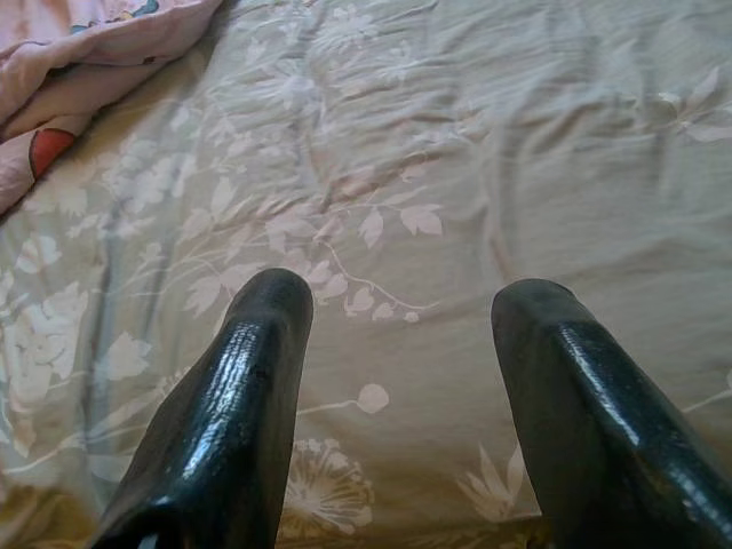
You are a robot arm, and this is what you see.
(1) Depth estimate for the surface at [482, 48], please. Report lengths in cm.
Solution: About 44.2 centimeters
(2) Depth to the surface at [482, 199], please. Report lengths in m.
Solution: About 0.352 meters
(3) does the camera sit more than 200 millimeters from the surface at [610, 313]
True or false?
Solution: True
